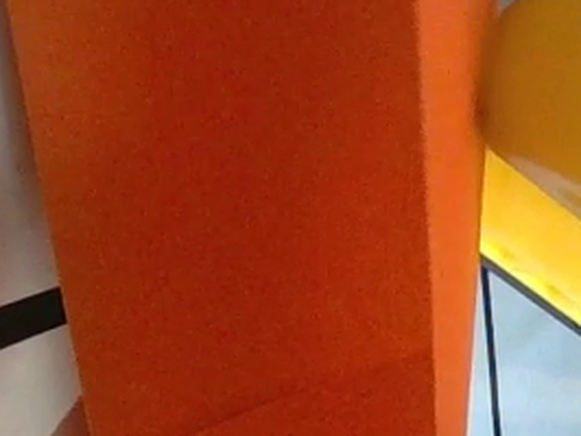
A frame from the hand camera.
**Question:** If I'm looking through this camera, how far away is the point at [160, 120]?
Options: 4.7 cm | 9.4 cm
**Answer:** 9.4 cm

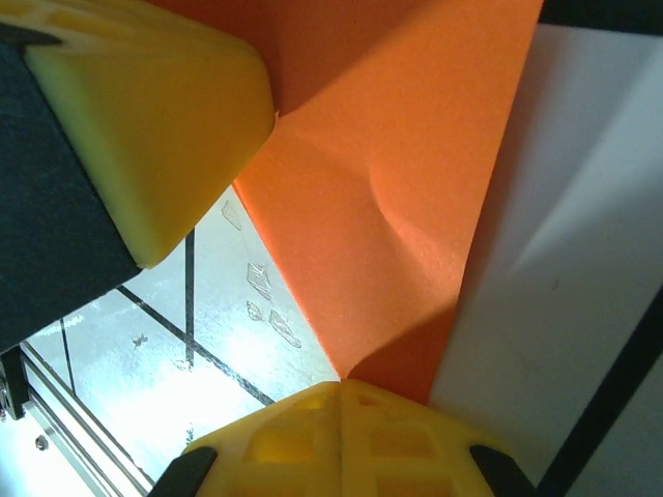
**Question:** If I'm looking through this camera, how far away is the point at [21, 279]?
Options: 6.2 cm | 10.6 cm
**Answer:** 6.2 cm

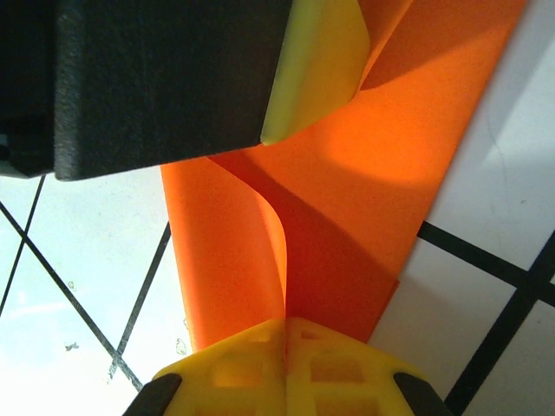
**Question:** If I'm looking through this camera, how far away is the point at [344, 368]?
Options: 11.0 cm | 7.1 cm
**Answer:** 7.1 cm

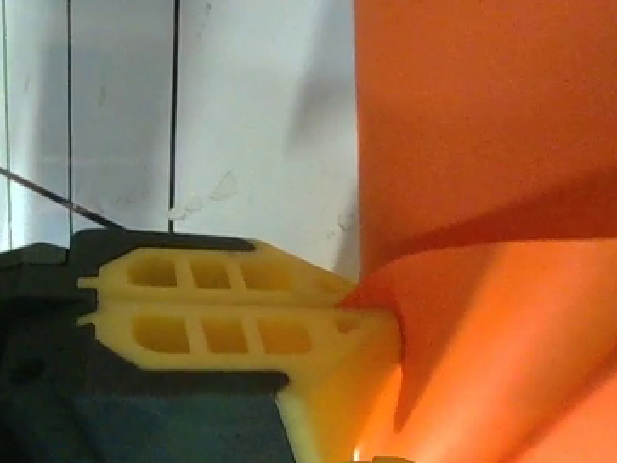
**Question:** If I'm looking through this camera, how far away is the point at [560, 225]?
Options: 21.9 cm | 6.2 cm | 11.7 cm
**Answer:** 11.7 cm

